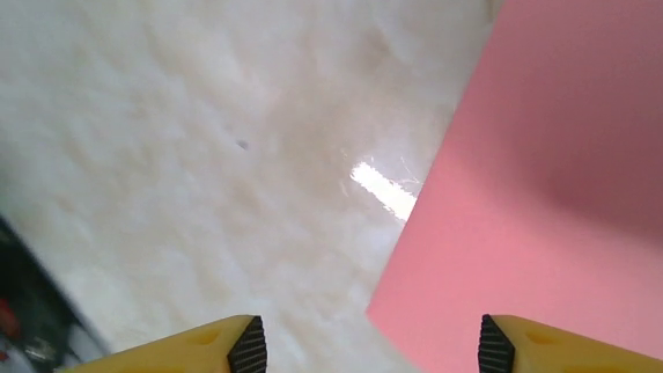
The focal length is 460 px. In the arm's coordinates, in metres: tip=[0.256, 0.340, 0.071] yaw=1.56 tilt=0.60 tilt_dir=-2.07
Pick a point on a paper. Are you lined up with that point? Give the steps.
Paper: at (613, 114)
Spot straight below the gripper: (471, 245)
Gap right in the image: about 0.037 m
Gap up in the image: about 0.042 m
Image right, in the arm's axes = (cos(yaw), sin(yaw)) = (cos(1.56), sin(1.56)) = (0.011, 1.000)
Image up, in the arm's axes = (-sin(yaw), cos(yaw)) = (-1.000, 0.011)
Move = gap right * image right + gap up * image up = 0.037 * (0.011, 1.000) + 0.042 * (-1.000, 0.011) = (-0.042, 0.037) m
New position = tip + move = (0.256, 0.340) + (-0.042, 0.037) = (0.214, 0.377) m
Length of the move = sqrt((-0.042)^2 + 0.037^2) = 0.056 m
Lined up (within 0.02 m)? 0.056 >= 0.02, so no
